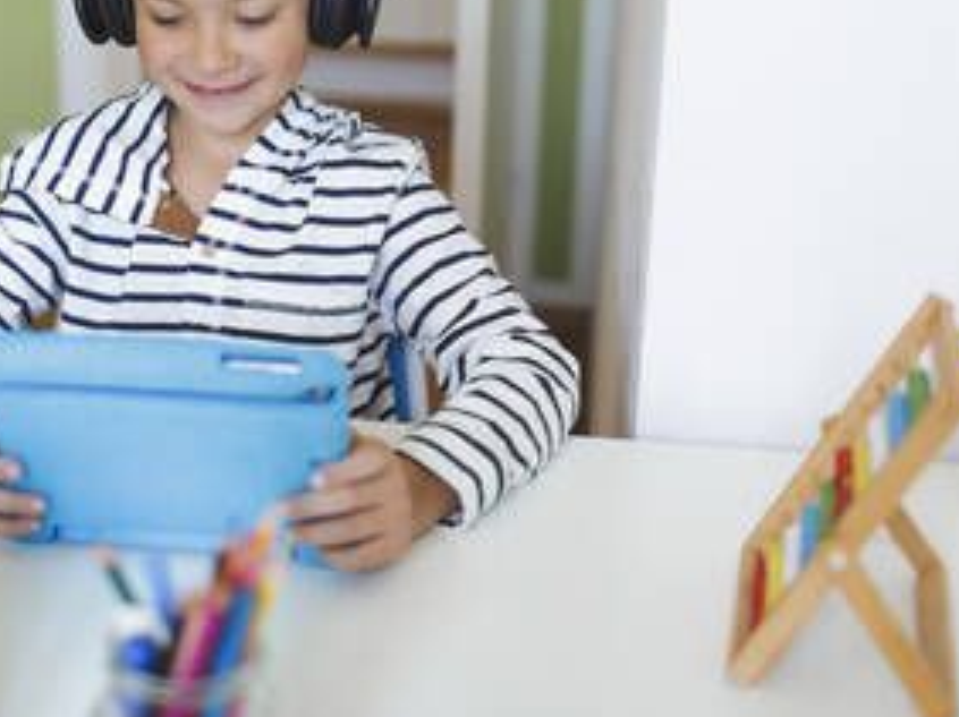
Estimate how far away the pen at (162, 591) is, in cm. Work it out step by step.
Edge pixels: (153, 554), (171, 628)
Real size parallel to the image plane ≈ 3.0 cm
Apparent size = √((171 − 153)² + (628 − 554)²) = 76 px
Focal length ≈ 1510 px
Distance from the camera = focal length × real size / apparent size = 1510 × 3.0 / 76 = 59.6 cm
